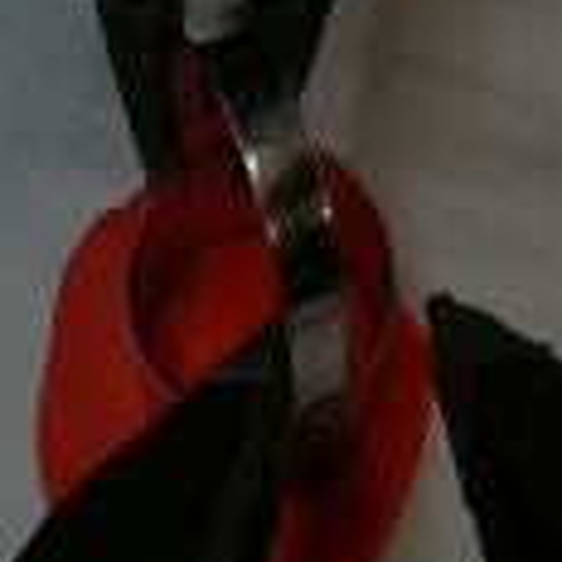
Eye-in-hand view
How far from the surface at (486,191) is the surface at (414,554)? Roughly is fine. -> ~7 centimeters.
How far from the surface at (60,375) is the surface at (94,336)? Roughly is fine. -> ~1 centimeter.
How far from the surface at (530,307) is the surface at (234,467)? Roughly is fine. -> ~11 centimeters.
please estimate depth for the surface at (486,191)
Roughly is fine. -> ~19 centimeters.
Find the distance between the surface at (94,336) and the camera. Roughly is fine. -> ~17 centimeters.
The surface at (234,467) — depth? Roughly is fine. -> ~10 centimeters.
